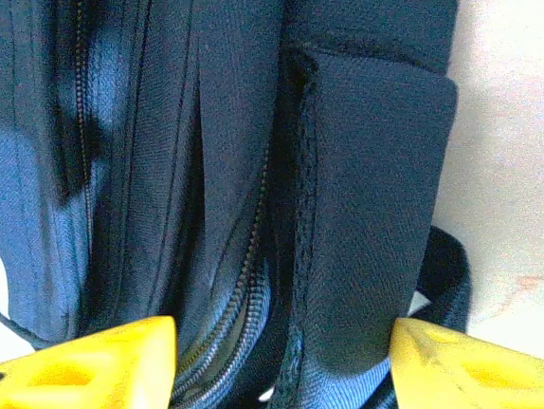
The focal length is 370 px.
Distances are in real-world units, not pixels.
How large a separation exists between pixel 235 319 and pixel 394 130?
0.06m

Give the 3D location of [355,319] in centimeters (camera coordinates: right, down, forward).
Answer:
(2.0, 2.8, 9.0)

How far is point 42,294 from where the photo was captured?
0.16m

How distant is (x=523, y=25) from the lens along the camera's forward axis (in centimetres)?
9.4

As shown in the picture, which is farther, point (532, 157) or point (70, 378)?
point (532, 157)

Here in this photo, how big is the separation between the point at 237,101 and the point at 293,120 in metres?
0.01

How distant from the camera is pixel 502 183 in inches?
4.07

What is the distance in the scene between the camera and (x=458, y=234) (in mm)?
113

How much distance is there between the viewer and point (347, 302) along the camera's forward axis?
0.09 metres

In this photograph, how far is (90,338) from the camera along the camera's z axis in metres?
0.08

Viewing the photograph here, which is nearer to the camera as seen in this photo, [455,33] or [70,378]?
[70,378]

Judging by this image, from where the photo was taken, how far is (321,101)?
3.00 inches

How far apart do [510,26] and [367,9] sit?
4.4cm

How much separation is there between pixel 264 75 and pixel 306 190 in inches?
1.05

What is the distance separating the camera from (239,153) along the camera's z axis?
0.276 feet

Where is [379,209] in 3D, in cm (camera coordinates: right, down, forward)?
(2.4, 0.1, 8.4)

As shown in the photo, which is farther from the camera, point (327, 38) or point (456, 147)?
point (456, 147)

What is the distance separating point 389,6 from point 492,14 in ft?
0.11

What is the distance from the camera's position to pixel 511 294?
10.7 cm

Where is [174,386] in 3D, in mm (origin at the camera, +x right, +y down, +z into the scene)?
(-28, 53, 108)

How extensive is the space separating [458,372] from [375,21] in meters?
0.07
